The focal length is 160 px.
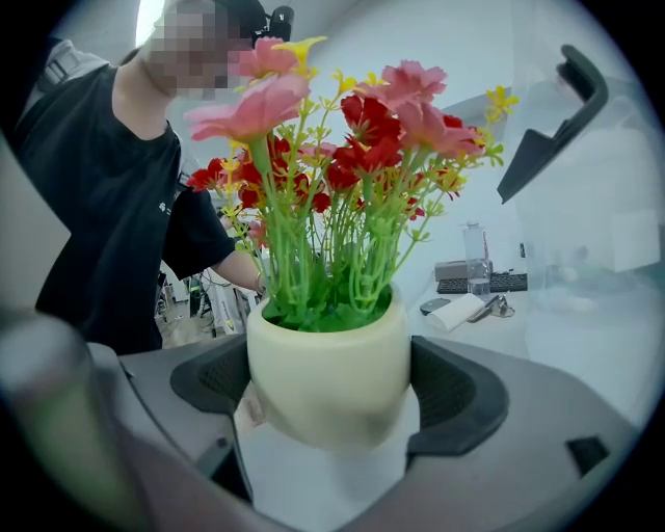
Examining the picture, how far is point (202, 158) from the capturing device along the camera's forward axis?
1.828 meters
